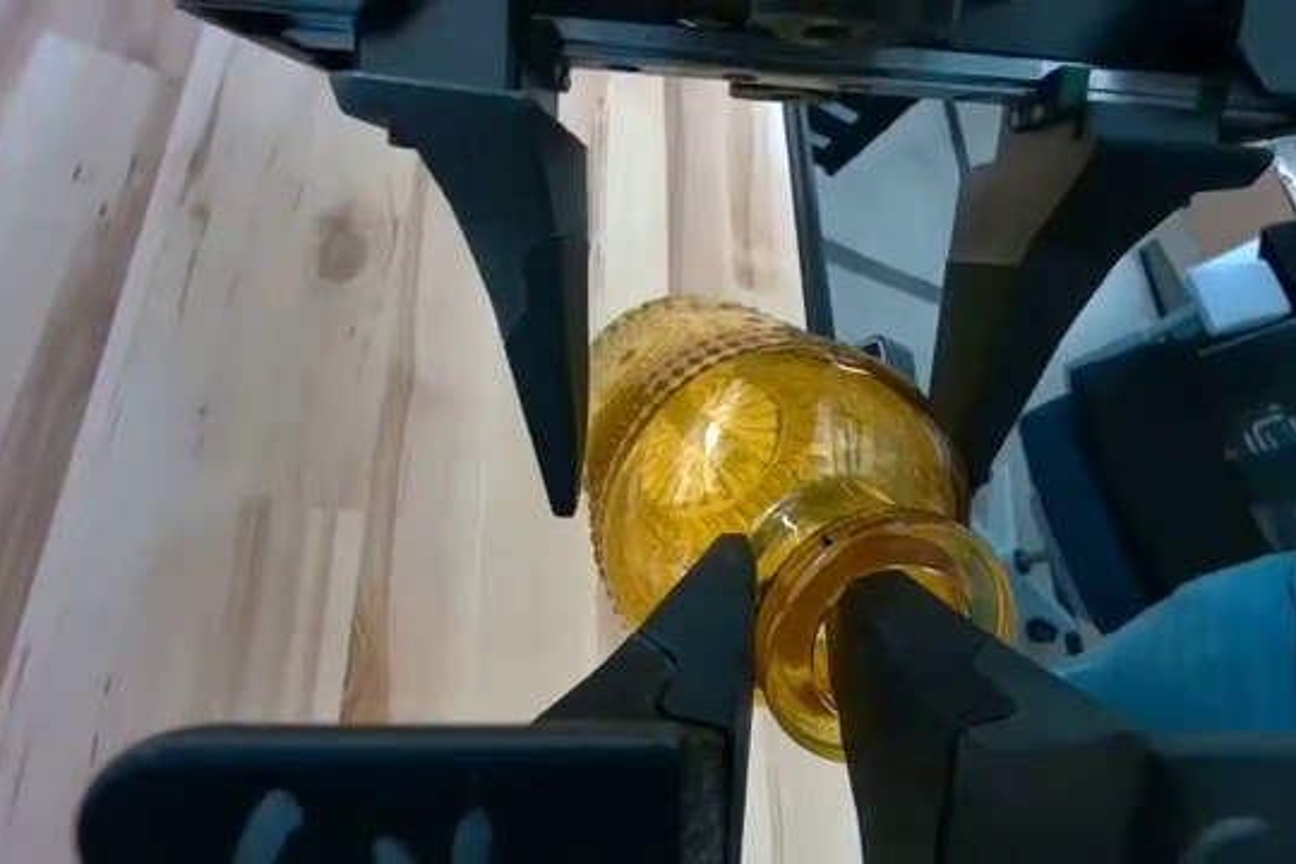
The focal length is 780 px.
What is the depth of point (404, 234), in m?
0.34
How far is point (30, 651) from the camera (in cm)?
22.0
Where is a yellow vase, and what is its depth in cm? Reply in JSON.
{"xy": [766, 440], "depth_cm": 11.3}
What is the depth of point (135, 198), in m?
0.28
